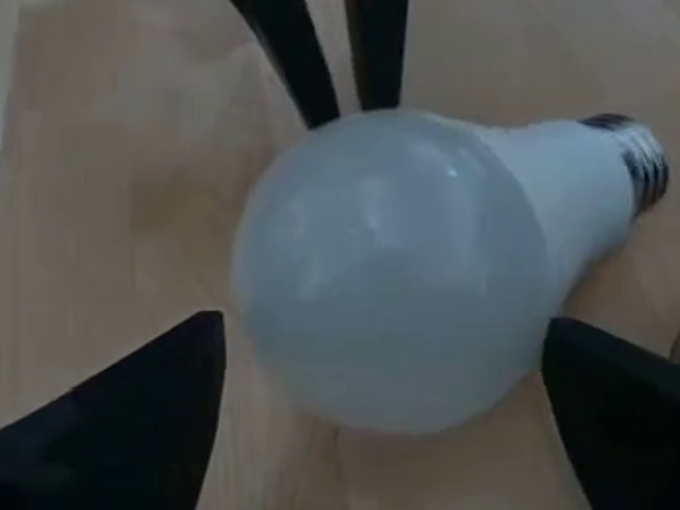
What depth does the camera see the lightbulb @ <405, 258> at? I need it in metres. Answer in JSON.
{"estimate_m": 0.099}
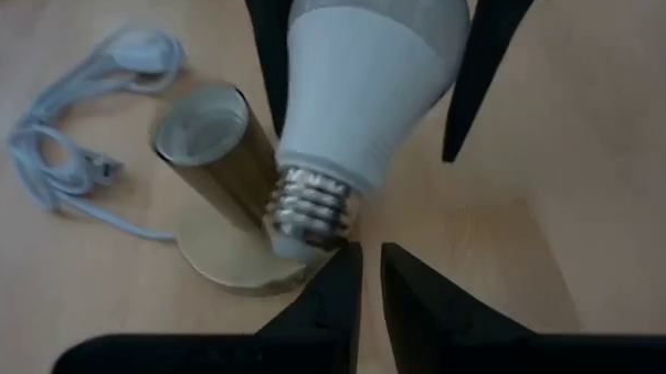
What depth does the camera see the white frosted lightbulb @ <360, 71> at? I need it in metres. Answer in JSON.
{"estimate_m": 0.097}
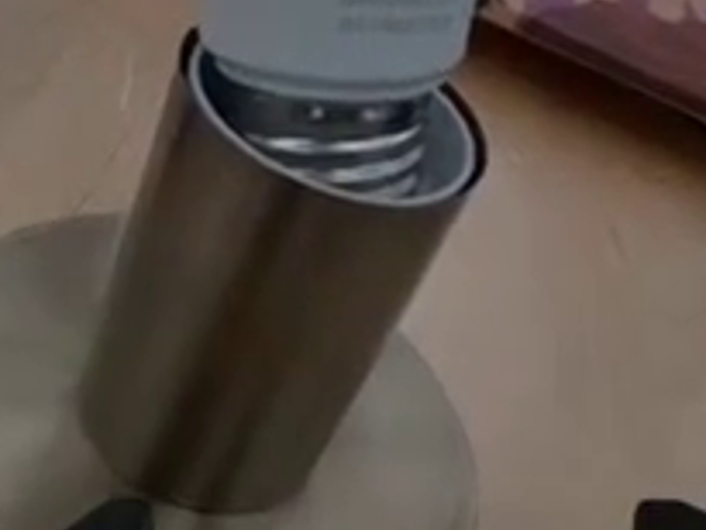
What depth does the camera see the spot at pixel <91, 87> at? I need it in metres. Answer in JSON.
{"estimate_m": 0.264}
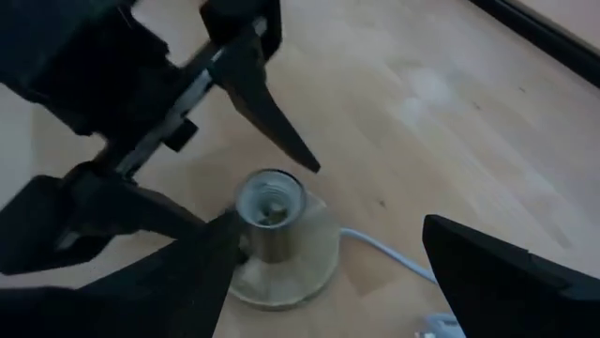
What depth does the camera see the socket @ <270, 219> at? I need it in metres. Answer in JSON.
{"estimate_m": 0.178}
